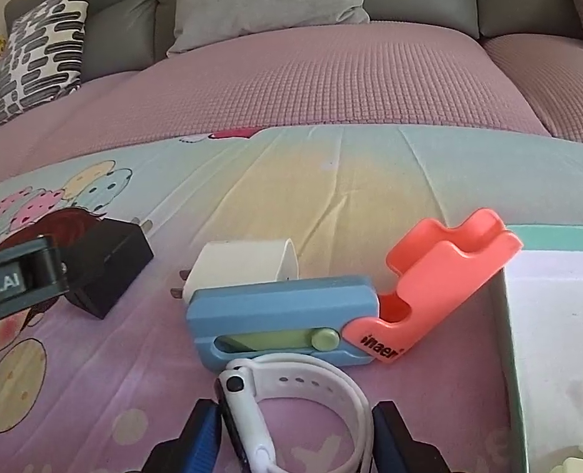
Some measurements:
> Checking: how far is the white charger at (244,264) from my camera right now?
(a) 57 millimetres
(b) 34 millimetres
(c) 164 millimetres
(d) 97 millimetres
(c) 164 millimetres
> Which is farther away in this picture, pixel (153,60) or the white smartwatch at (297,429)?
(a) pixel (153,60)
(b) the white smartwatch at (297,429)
(a) pixel (153,60)
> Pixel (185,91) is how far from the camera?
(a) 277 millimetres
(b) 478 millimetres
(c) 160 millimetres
(b) 478 millimetres
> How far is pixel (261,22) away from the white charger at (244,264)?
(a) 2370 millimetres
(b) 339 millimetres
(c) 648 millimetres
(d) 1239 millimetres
(c) 648 millimetres
